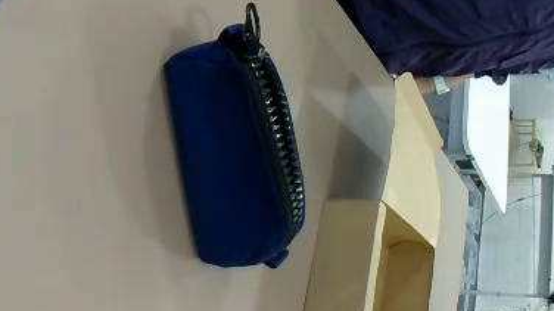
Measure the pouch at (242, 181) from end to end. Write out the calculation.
True span ≈ 20.5 cm
Opposite edges: (215, 40), (258, 264)
Span in pixels = sqrt((258 - 215)^2 + (264 - 40)^2) = 228 px
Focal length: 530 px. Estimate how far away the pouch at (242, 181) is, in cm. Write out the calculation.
Depth = focal length * true span / span in pixels = 530 * 20.5 / 228 = 47.7 cm
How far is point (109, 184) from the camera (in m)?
0.42
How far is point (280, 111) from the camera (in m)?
0.45
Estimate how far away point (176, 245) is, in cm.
48.2
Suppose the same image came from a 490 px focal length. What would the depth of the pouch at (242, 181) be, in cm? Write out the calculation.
Depth = focal length * true span / span in pixels = 490 * 20.5 / 228 = 44.1 cm
